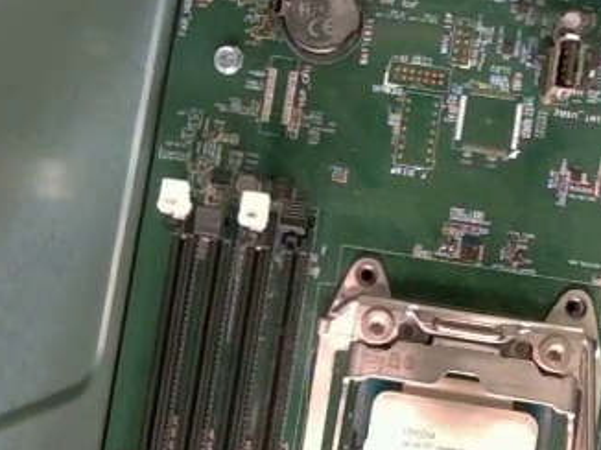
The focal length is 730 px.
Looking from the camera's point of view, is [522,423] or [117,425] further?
[117,425]

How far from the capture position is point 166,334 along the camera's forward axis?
198mm

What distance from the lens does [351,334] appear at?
0.19 meters

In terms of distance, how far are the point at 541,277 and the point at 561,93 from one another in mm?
49

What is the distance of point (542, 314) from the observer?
187 mm

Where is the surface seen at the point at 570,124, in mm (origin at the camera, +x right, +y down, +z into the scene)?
(72, -27, 189)

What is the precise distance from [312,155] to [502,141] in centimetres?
5.1

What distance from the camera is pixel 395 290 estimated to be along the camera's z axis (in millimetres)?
193

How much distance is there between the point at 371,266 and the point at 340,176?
0.084 feet

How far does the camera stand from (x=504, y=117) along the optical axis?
191mm

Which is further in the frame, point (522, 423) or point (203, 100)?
point (203, 100)

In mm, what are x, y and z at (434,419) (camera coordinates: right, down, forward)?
(34, 49, 182)

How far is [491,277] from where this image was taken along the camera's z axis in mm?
190

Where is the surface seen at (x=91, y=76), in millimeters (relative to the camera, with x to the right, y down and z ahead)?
(-46, -33, 170)

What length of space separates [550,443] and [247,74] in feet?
0.42

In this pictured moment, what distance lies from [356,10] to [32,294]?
0.10 m

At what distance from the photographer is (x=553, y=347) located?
0.18 metres

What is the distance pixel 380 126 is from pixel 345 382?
6.8 centimetres

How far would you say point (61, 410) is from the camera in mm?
181

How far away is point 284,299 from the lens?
193 millimetres
